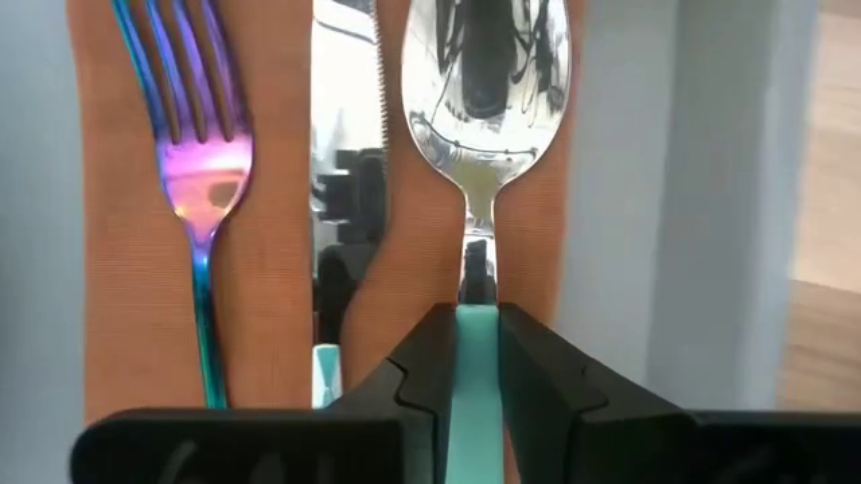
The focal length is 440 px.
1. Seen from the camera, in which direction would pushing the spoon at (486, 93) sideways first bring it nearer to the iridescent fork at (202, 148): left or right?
left
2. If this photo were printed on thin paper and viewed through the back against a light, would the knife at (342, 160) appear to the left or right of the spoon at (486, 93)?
right
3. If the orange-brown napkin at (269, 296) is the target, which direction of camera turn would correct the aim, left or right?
left
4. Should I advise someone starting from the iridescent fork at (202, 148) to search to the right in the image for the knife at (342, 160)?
yes
